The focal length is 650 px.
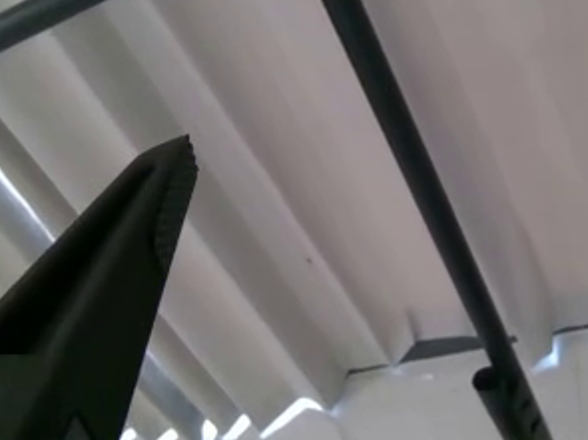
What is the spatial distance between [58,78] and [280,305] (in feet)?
2.211

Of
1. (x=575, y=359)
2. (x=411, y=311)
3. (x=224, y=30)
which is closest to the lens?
(x=224, y=30)

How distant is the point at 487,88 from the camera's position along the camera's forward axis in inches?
44.30

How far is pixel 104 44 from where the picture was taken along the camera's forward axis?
1255 mm

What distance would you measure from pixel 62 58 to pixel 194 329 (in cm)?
67.8

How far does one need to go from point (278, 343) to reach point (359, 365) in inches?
9.93

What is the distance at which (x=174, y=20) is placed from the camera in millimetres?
1207

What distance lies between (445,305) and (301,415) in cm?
47.7

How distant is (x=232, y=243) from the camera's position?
1.446m

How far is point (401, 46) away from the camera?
1110 millimetres

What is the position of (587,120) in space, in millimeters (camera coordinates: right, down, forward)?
(535, -180, 1111)

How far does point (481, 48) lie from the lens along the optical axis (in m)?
1.080

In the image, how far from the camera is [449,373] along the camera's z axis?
1526 millimetres

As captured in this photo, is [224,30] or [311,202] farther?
[311,202]

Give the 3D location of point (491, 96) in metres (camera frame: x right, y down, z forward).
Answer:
(0.360, -0.224, 1.132)

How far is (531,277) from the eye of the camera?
134.2 centimetres

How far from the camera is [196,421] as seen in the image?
181.0cm

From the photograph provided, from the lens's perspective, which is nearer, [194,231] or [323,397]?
[194,231]

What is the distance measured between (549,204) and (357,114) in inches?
16.77

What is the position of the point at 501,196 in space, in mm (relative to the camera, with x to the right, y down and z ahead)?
(416, -46, 1254)

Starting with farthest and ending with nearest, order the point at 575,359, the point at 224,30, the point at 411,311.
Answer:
the point at 411,311 → the point at 575,359 → the point at 224,30

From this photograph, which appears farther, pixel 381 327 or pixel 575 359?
pixel 381 327

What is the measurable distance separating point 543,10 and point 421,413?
92.4 centimetres
